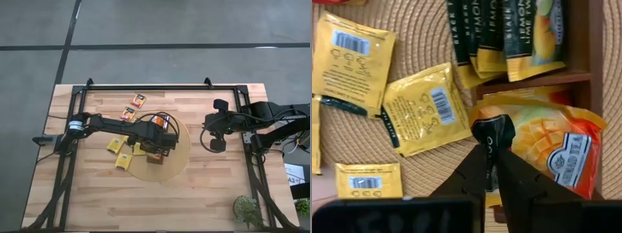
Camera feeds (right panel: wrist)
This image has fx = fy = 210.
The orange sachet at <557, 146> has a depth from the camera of 93 millimetres.
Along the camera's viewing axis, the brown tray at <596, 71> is 124 millimetres out.
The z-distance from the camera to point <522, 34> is 103 millimetres.
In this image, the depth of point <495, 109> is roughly 98 millimetres.
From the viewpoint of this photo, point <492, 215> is 204 millimetres away.
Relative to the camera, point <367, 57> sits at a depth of 171 millimetres.
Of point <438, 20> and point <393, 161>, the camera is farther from point <393, 161>.
